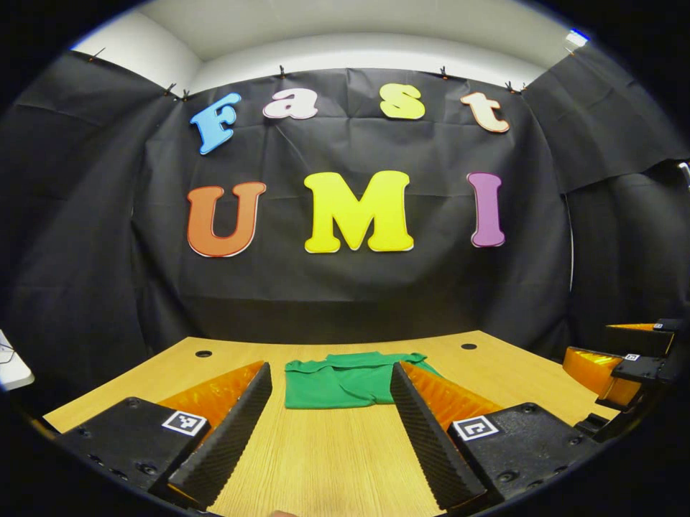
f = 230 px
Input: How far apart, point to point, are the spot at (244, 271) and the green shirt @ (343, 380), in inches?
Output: That's roughly 18.8 in.
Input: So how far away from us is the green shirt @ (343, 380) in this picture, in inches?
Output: 18.4 in or so.
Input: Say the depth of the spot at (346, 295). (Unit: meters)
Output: It's 0.726 m away.
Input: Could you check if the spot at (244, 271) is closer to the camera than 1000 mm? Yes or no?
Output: Yes.
